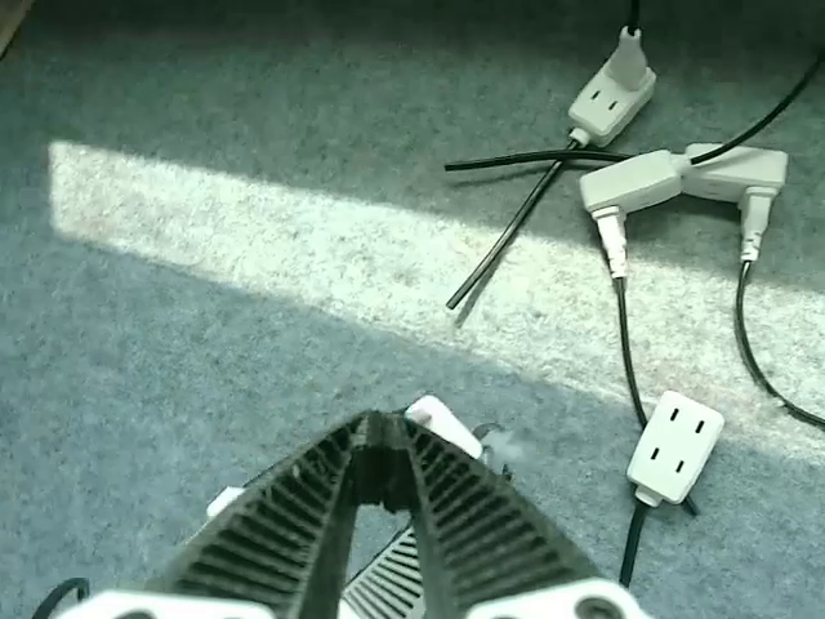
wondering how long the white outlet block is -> 4.9 centimetres
